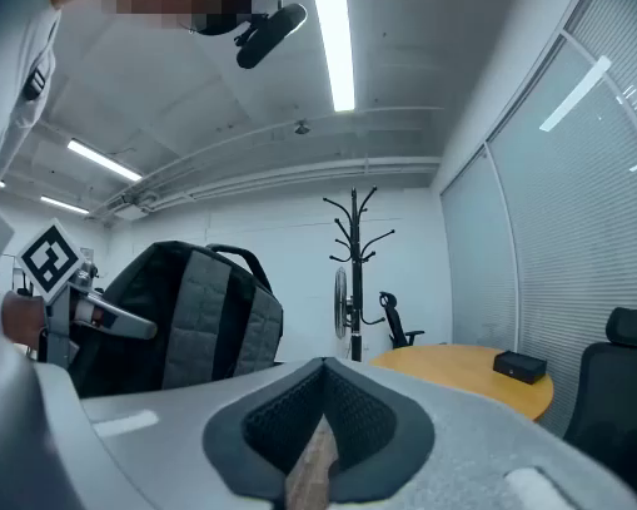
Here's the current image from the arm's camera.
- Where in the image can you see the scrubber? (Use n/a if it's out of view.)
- n/a
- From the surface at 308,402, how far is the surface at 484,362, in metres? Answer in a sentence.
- The surface at 484,362 lies at a distance from the surface at 308,402 of about 1.20 meters.
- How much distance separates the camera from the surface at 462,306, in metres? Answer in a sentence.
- The estimated depth of the surface at 462,306 from the camera is 1.79 meters.
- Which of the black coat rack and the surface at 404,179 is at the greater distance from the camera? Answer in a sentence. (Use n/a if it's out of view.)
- Between the black coat rack and the surface at 404,179, the more distant from the lens is the surface at 404,179.
